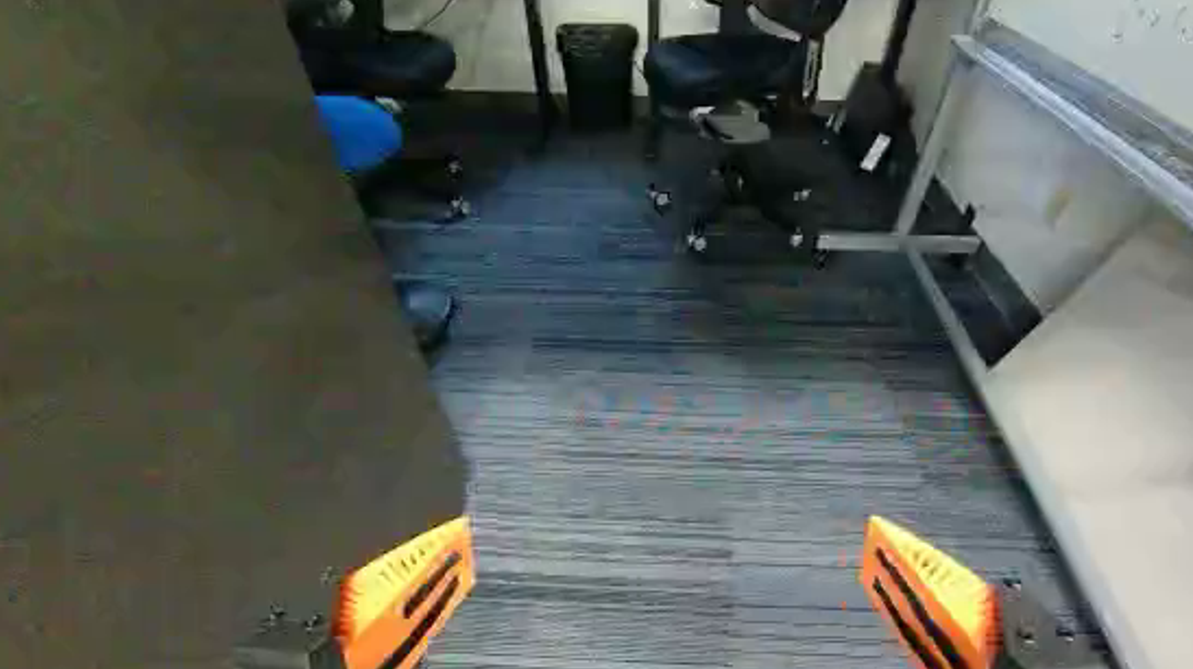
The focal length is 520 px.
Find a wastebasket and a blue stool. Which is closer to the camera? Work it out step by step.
Wastebasket: pixel (596, 53), depth ≈ 233.1 cm
Blue stool: pixel (367, 140), depth ≈ 109.7 cm
Compare the depths: 109.7 < 233.1
Closer to the camera: blue stool
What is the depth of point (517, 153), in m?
2.363
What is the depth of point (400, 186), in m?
2.112
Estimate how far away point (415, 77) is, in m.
1.600
